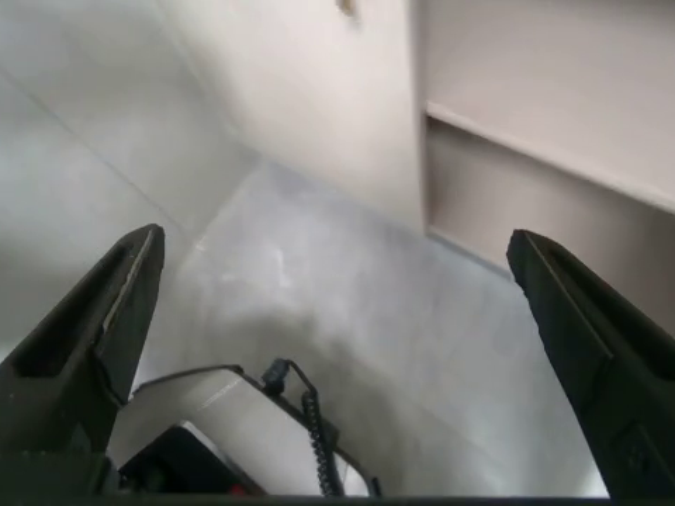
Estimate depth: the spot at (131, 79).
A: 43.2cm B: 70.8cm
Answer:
B
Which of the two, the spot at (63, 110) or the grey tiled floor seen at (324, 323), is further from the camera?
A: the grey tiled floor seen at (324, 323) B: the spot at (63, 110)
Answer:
A
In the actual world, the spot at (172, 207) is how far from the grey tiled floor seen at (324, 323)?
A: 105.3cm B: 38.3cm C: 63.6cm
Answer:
B
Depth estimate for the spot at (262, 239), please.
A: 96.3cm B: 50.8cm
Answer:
A
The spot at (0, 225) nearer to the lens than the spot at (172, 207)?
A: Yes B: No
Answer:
A
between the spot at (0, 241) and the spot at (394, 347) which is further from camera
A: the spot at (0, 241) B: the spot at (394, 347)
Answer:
B
